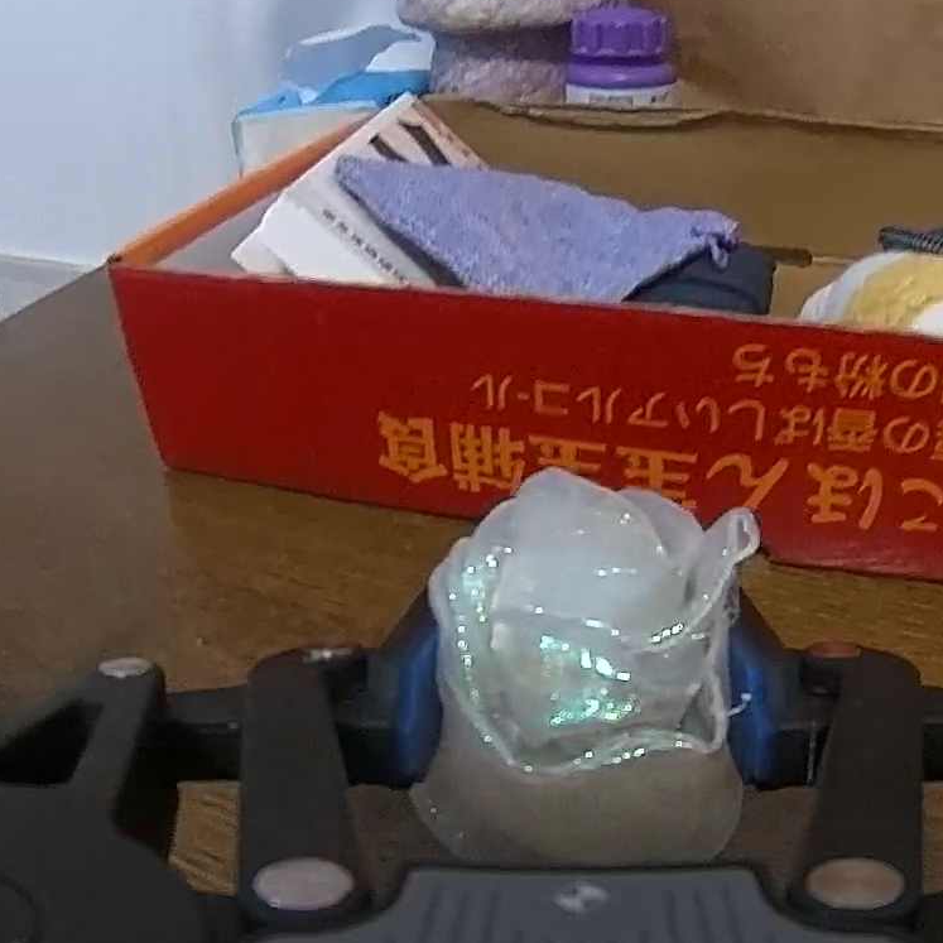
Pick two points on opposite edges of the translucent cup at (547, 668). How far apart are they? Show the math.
Physical size ≈ 3.6 cm
Edges: (437, 661), (728, 681)
Size in the image = √((728 - 437)² + (681 - 661)²) = 292 px
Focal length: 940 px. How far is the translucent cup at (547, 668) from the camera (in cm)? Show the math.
Distance from the camera = focal length × physical size / size in the image = 940 × 3.6 / 292 = 11.6 cm
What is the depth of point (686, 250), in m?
0.326
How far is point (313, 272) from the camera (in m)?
0.250
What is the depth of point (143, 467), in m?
0.281
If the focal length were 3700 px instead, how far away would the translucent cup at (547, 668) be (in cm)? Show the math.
Distance from the camera = focal length × physical size / size in the image = 3700 × 3.6 / 292 = 45.6 cm
